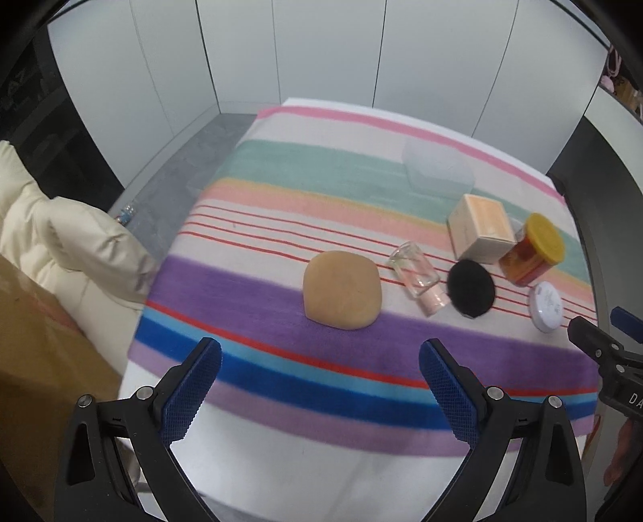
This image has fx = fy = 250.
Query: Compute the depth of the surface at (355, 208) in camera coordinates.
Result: ~0.240 m
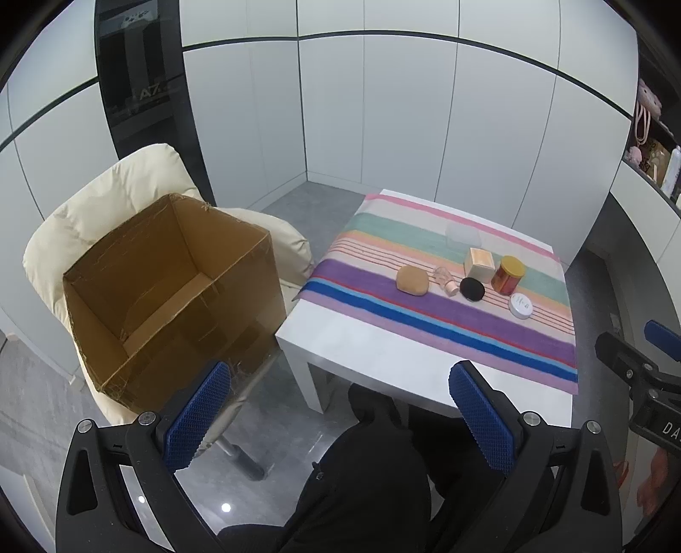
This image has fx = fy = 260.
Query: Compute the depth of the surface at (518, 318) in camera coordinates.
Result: ~0.418 m
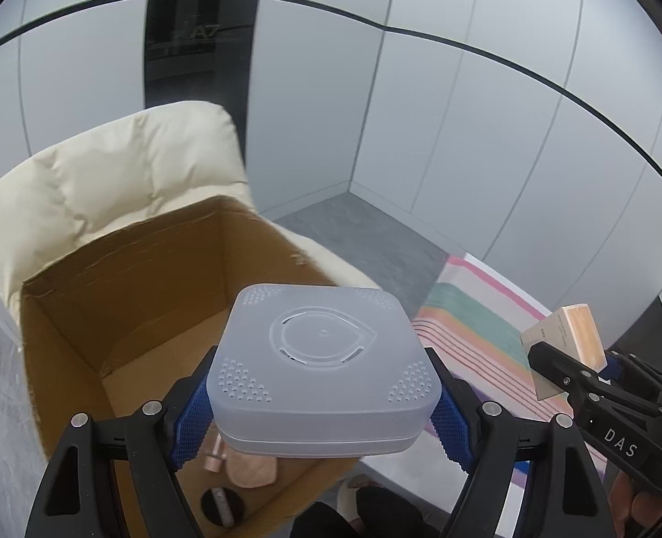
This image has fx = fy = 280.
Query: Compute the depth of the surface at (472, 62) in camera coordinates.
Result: ~0.856 m
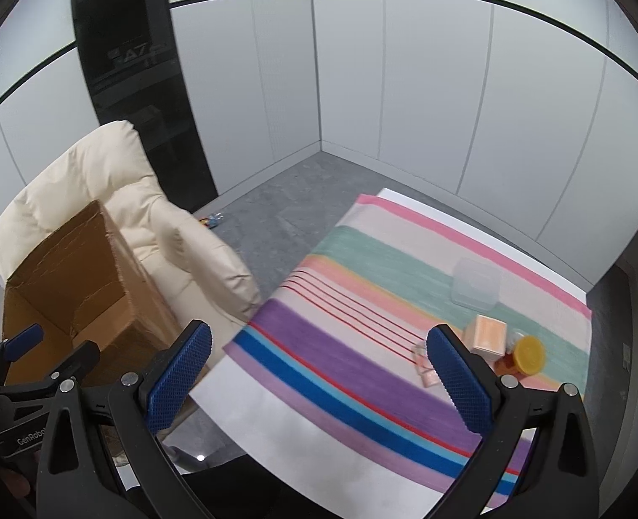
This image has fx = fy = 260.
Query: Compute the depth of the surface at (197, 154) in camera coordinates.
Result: ~0.990 m
